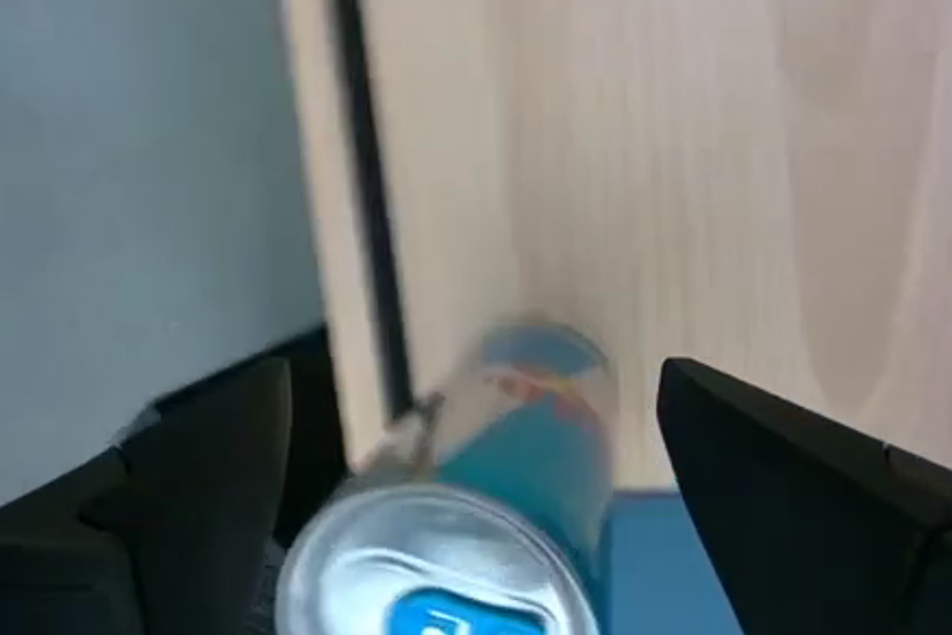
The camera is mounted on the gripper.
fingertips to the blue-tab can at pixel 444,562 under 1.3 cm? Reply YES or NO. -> NO
